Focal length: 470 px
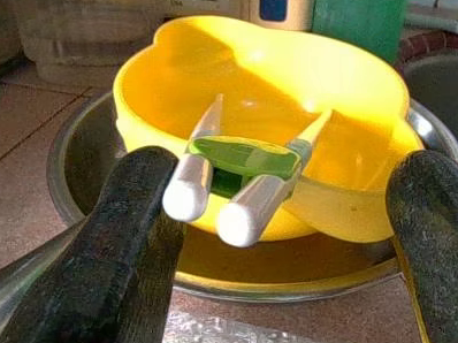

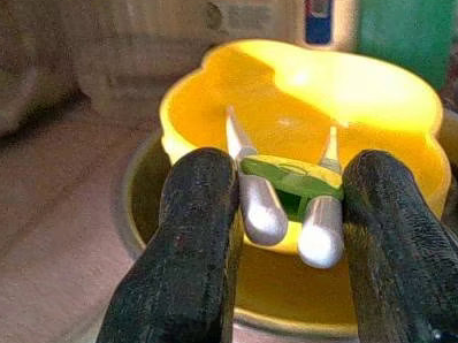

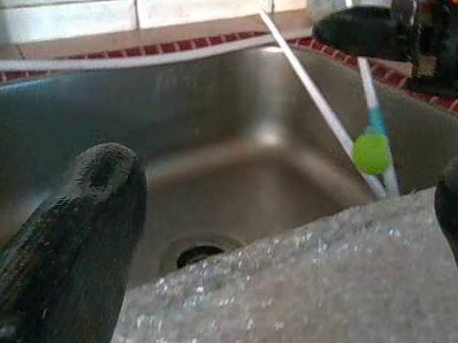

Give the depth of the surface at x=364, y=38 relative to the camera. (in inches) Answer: About 10.6 inches.
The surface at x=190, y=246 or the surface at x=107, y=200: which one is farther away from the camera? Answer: The surface at x=190, y=246.
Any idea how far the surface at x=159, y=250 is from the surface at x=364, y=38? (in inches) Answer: About 11.5 inches.
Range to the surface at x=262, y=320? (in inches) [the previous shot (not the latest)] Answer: About 5.2 inches.
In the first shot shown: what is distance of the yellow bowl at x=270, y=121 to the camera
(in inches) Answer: About 8.7 inches.
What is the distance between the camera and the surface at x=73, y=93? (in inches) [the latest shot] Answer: About 17.9 inches.
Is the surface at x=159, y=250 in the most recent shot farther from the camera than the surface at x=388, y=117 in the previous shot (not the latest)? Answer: Yep.
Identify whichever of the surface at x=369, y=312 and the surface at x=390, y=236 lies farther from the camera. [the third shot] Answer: The surface at x=390, y=236.
